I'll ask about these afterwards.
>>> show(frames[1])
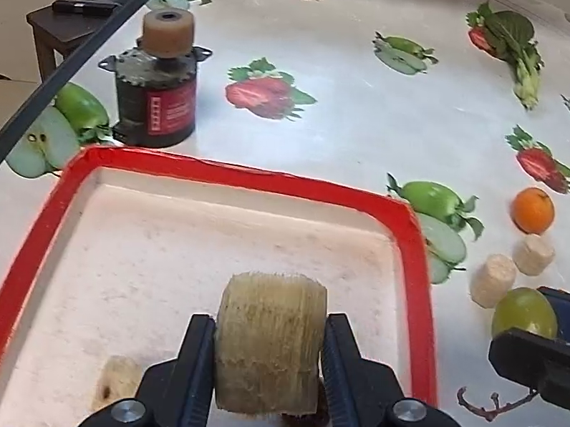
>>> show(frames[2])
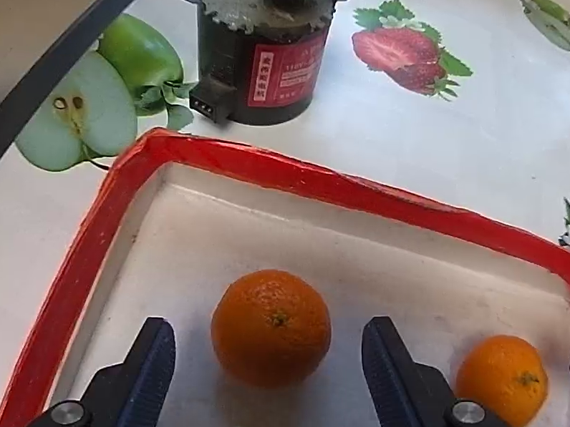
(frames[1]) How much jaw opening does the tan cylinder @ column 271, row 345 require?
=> approximately 27 mm
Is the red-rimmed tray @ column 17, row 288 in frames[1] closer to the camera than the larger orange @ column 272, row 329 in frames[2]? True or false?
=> false
